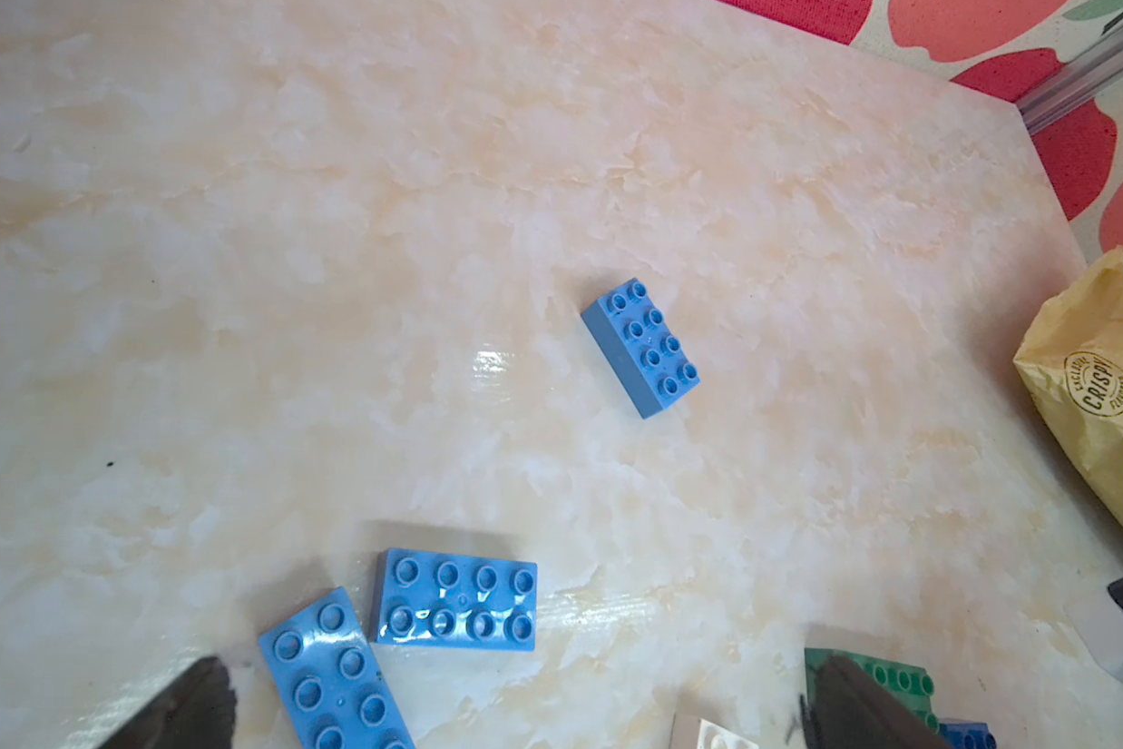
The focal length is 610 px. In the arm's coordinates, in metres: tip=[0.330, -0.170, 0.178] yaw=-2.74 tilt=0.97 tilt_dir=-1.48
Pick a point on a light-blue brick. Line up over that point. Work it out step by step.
Light-blue brick: at (337, 705)
Where the gripper would land: (365, 661)
Offset right in the picture ~ -0.009 m
Offset up in the picture ~ -0.013 m
Picture right, in the arm's axes = (cos(yaw), sin(yaw)) = (cos(-2.74), sin(-2.74)) = (-0.920, -0.391)
Picture up, in the arm's axes = (-sin(yaw), cos(yaw)) = (0.391, -0.920)
Move = offset right * picture right + offset up * picture up = -0.009 * (-0.920, -0.391) + (-0.013) * (0.391, -0.920) = (0.003, 0.015) m
Target = tip + move = (0.330, -0.170) + (0.003, 0.015) = (0.333, -0.155) m
Length of the move = sqrt(0.003**2 + 0.015**2) = 0.015 m
Already lined up (within 0.02 m)? 0.015 < 0.02, so yes
